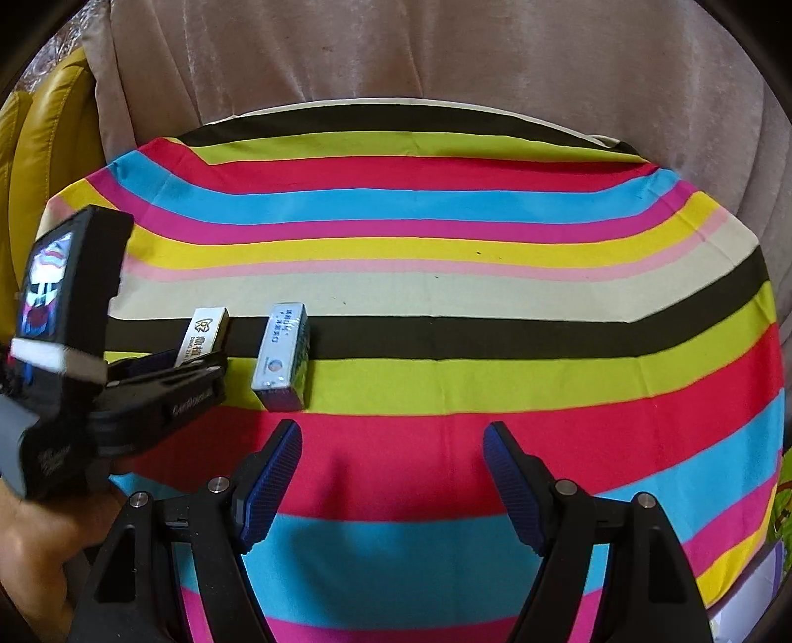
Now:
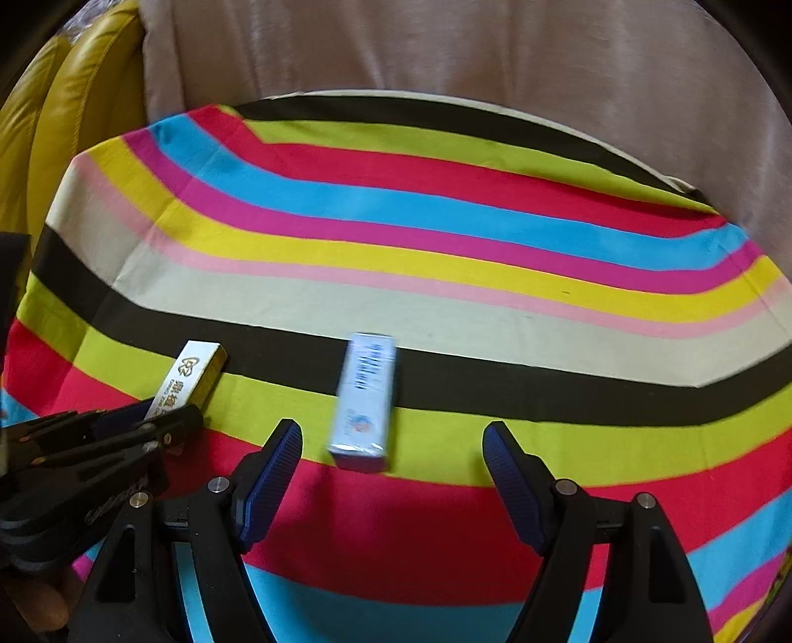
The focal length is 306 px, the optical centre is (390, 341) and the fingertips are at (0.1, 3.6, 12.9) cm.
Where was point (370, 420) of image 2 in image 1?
[281, 363]
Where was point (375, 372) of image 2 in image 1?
[287, 328]
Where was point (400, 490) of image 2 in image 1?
[316, 423]
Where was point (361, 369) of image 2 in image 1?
[276, 328]
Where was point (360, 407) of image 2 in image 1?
[274, 354]
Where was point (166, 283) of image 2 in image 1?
[138, 296]
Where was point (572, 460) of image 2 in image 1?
[477, 391]
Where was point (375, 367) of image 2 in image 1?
[287, 325]
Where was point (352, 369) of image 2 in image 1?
[269, 329]
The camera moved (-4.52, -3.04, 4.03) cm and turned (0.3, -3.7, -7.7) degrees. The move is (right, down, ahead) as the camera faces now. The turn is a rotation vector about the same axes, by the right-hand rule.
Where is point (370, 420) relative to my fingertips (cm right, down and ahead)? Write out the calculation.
Same point in image 1: (281, 363)
Lens distortion: too large to triangulate
Depth by eye ≈ 13.4 cm
Right of the camera = (x − centre x) × depth / focal length = (370 − 390) × 13.4 / 306 = -0.9 cm
Down from the camera = (y − centre y) × depth / focal length = (420 − 341) × 13.4 / 306 = 3.5 cm
Offset = (right, down, depth) − fingertips = (-0.9, 3.5, 13.4) − (0.1, 3.6, 12.9) = (-1.0, -0.1, 0.5) cm
Between the fingers? yes
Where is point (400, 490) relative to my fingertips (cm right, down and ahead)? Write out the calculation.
Same point in image 1: (316, 423)
Lens distortion: too large to triangulate
Depth by eye ≈ 14.2 cm
Right of the camera ≈ 0.5 cm
Down from the camera ≈ 7.6 cm
Offset = (right, down, depth) − fingertips = (0.5, 7.6, 14.2) − (0.1, 3.6, 12.9) = (0.4, 4.0, 1.3) cm
Between the fingers? no
